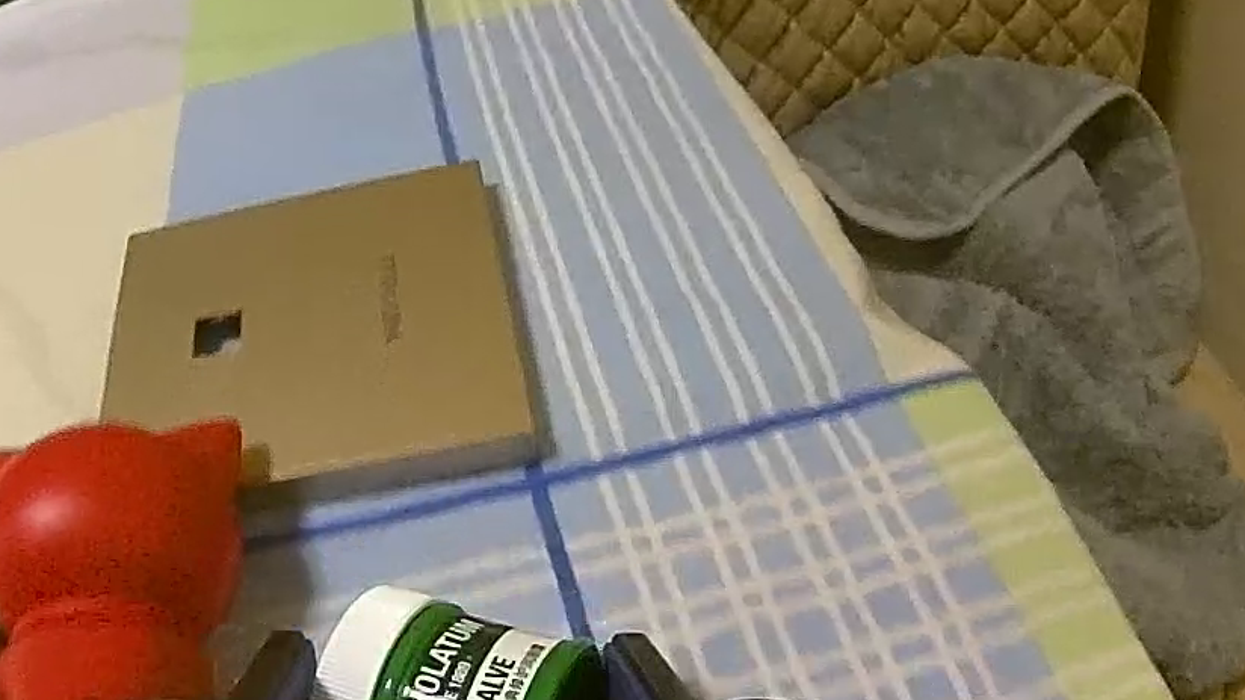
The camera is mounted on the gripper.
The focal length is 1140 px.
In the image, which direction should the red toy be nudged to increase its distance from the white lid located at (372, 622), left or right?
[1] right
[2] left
2
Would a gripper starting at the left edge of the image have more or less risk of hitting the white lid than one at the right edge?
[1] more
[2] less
1
